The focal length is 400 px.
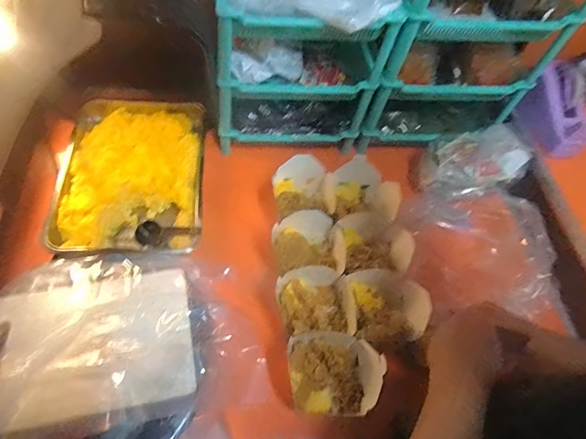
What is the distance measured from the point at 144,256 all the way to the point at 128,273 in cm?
5.2

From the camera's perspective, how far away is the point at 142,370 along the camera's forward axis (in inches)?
20.26

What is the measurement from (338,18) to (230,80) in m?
0.214

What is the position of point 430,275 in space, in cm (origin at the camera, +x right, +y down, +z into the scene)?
(26.3, 10.9, 79.6)

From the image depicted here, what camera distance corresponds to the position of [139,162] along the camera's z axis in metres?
0.780

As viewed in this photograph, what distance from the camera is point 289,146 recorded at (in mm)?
905

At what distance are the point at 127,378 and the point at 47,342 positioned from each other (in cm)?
13.5

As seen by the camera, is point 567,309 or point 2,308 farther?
point 567,309

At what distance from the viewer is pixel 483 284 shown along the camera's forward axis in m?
0.750

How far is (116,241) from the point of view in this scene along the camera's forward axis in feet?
2.424

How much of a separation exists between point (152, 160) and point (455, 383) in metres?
0.647

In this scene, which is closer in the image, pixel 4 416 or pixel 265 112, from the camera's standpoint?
pixel 4 416

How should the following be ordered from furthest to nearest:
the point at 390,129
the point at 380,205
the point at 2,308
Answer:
1. the point at 390,129
2. the point at 380,205
3. the point at 2,308

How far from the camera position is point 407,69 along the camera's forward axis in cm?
77.3

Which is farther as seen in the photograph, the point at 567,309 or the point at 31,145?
the point at 31,145

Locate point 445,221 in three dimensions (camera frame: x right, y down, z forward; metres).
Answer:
(0.311, 0.004, 0.852)

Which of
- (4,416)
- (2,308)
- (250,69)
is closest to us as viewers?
(4,416)

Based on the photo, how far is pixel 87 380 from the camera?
1.638 ft

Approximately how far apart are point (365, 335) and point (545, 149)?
54.3 centimetres

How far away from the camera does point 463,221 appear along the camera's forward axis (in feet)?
2.761

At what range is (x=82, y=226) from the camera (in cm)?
71.4

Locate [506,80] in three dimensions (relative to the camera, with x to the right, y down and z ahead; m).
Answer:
(0.424, -0.280, 0.842)

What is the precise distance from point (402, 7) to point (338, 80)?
0.666ft
